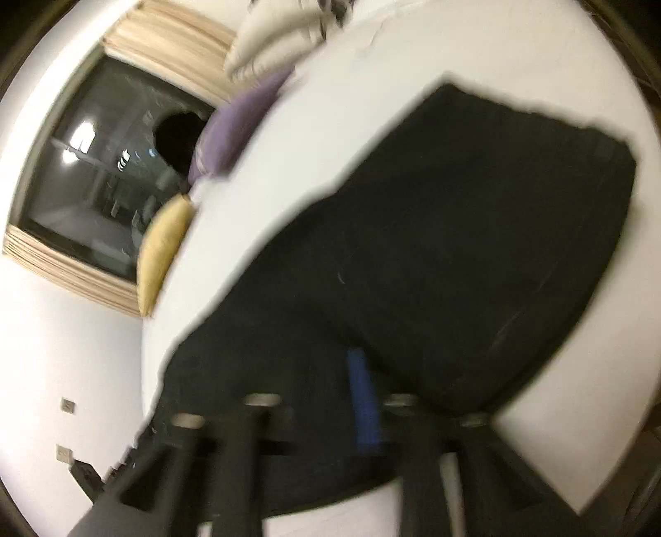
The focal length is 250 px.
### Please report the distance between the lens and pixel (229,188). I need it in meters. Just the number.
0.562

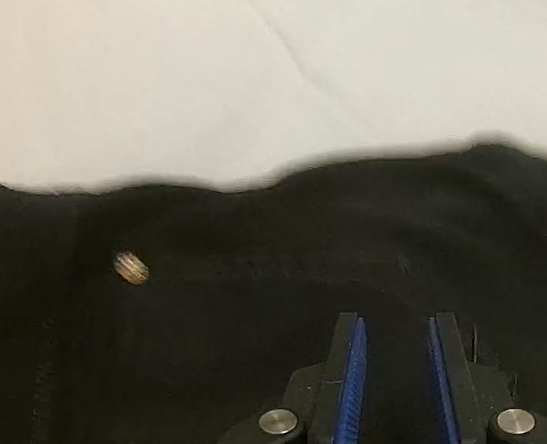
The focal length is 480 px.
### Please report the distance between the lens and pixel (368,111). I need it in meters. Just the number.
0.357

